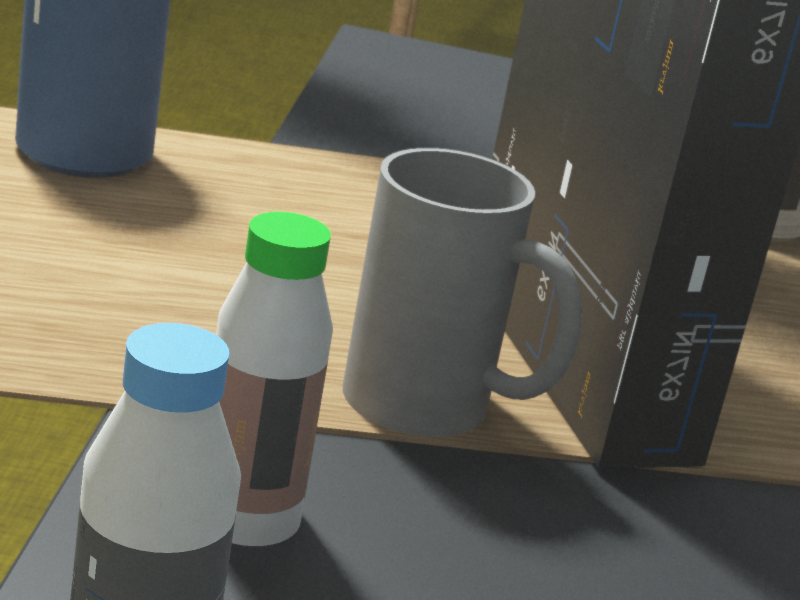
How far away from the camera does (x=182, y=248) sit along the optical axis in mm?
863

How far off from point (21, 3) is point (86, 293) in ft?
8.394

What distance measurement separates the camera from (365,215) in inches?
37.00

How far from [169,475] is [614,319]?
0.287 m

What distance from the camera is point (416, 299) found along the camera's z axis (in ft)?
2.323

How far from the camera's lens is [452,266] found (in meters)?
0.699

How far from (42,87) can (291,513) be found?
1.150ft

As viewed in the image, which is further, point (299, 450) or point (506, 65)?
point (506, 65)

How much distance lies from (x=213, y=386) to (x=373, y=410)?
0.256 metres

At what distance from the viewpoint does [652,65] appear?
69.3cm

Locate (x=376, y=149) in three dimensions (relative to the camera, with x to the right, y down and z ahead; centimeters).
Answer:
(-1.5, -9.3, 104.0)

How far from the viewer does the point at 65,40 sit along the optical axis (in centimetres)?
88.2

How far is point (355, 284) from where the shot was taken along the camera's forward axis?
2.820 feet

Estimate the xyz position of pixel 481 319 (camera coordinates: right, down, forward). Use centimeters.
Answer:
(3.5, 0.8, 71.7)

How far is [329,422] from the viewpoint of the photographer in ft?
2.406

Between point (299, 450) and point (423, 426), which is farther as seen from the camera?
point (423, 426)

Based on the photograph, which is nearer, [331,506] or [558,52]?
[331,506]

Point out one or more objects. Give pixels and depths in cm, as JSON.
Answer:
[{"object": "mug", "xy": [448, 294], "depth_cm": 70.5}]
